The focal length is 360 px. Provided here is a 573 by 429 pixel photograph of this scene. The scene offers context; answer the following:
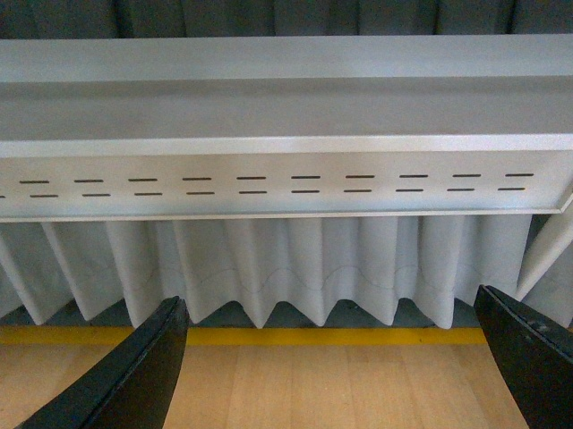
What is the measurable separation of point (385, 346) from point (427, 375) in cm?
10.2

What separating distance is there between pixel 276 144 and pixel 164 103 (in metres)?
0.159

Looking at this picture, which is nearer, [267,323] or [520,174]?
[520,174]

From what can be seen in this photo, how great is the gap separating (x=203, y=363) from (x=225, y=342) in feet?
0.218

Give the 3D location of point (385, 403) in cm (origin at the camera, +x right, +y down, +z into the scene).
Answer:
(18.5, 34.8, 66.6)

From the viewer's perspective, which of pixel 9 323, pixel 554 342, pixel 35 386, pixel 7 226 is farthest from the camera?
pixel 9 323

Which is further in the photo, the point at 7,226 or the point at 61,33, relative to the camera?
the point at 7,226

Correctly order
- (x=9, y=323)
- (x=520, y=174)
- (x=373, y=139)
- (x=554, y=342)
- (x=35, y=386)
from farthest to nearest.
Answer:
1. (x=9, y=323)
2. (x=35, y=386)
3. (x=520, y=174)
4. (x=373, y=139)
5. (x=554, y=342)

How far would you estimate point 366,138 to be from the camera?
0.468 metres

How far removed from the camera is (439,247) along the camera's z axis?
65.1cm

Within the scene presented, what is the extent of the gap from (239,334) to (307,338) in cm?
15.7

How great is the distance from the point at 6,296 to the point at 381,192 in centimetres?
78.1

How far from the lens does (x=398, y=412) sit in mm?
648

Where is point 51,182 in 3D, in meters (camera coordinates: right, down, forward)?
(-0.369, -0.057, 0.555)

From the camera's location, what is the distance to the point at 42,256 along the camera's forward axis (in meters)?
0.714

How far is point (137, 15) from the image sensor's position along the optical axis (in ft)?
1.647

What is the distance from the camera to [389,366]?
740 mm

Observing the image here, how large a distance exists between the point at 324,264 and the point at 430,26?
0.439 m

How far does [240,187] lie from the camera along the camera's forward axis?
572mm

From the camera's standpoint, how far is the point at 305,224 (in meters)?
0.655

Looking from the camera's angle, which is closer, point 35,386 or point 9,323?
point 35,386

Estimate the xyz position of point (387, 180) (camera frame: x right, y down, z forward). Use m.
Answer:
(0.155, -0.060, 0.551)

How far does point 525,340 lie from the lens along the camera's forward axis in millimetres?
80
